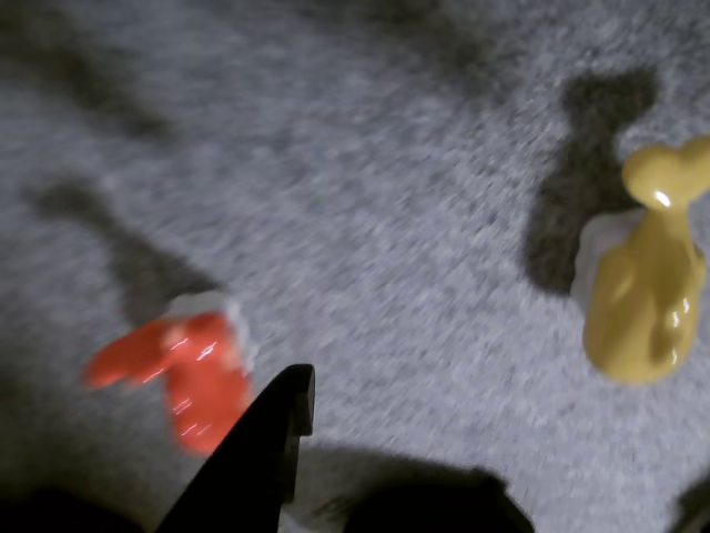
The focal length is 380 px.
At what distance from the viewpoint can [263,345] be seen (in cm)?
22.4

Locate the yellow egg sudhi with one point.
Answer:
(649, 289)

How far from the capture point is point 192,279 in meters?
0.20
